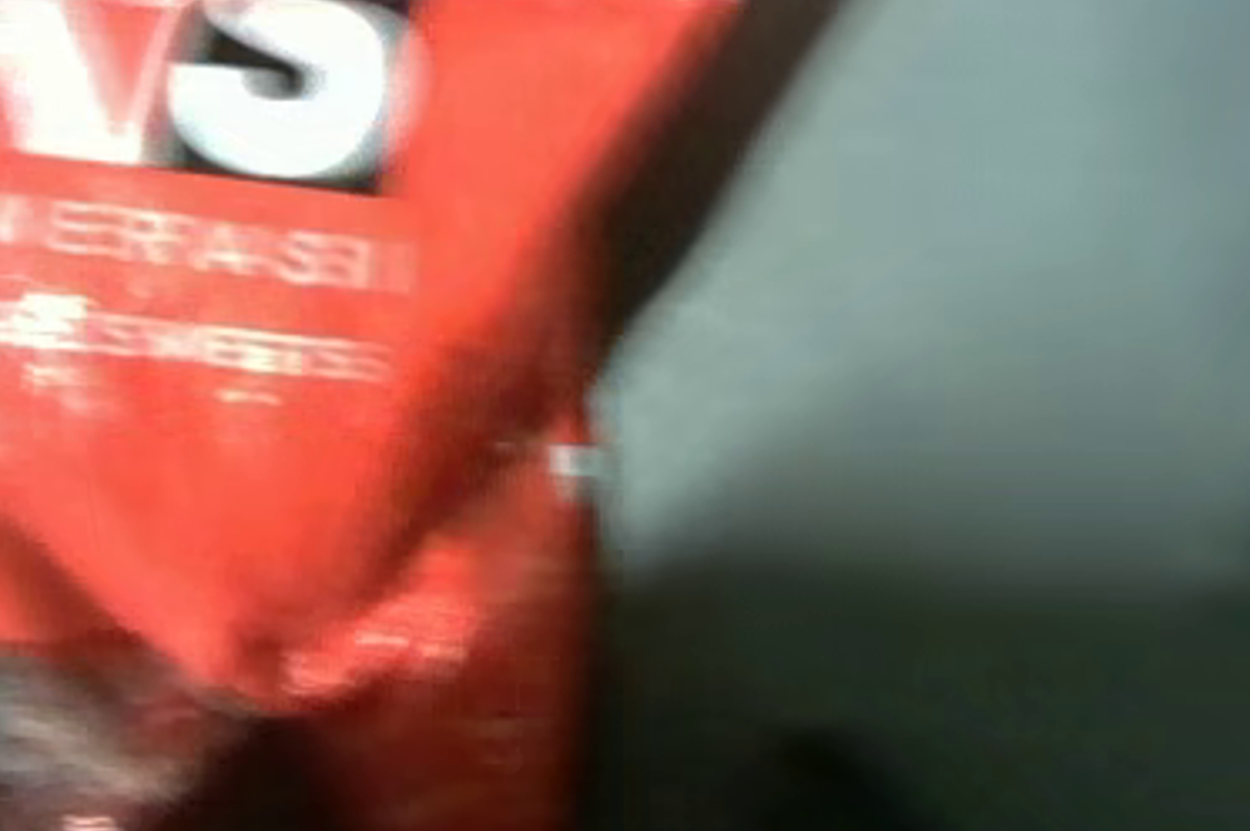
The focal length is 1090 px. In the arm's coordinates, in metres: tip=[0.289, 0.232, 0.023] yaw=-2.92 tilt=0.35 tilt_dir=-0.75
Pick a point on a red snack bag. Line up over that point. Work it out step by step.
Red snack bag: at (35, 152)
Spot straight below the gripper: (515, 788)
Offset right in the picture ≈ -0.039 m
Offset up in the picture ≈ 0.055 m
Picture right, in the arm's axes = (cos(yaw), sin(yaw)) = (cos(-2.92), sin(-2.92)) = (-0.976, -0.220)
Picture up, in the arm's axes = (-sin(yaw), cos(yaw)) = (0.220, -0.976)
Move = offset right × picture right + offset up × picture up = -0.039 × (-0.976, -0.220) + 0.055 × (0.220, -0.976) = (0.050, -0.045) m
Goal = tip + move = (0.289, 0.232) + (0.050, -0.045) = (0.339, 0.187) m
Distance to move = √(0.050² + (-0.045)²) = 0.067 m
Lined up to begin with (within 0.02 m)? 0.067 ≥ 0.02, so no
